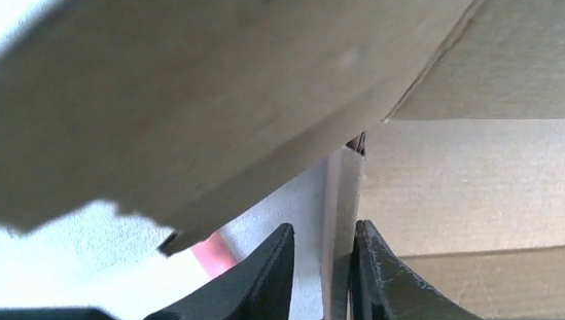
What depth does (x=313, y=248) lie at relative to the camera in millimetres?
182

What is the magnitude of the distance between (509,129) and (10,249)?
0.581 feet

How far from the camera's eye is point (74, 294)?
16.8cm

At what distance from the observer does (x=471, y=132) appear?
15.8 centimetres

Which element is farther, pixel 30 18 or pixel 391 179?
pixel 391 179

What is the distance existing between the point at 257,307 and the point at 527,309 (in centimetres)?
14.4

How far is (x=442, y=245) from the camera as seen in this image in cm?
19.2

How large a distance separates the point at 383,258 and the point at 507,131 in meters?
0.084

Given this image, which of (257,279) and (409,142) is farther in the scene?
(409,142)

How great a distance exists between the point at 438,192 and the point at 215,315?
123mm

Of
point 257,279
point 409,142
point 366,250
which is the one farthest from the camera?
point 409,142

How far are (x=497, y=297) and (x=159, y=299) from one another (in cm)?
13.9

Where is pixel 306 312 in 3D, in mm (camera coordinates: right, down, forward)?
(11, 66, 193)

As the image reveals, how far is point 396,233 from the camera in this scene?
0.185 m

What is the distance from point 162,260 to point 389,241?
0.091 m

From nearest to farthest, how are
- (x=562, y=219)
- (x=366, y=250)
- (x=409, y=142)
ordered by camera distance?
(x=366, y=250) → (x=409, y=142) → (x=562, y=219)

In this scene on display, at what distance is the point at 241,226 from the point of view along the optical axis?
174 mm

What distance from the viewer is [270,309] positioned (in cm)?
10.1

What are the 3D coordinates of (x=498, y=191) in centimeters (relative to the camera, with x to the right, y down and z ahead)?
(9.1, 1.4, 17.6)

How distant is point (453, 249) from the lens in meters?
0.194

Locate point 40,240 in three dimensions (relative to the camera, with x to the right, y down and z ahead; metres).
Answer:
(-0.078, 0.026, 0.159)

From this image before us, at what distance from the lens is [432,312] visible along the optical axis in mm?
76

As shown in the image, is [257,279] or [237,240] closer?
[257,279]
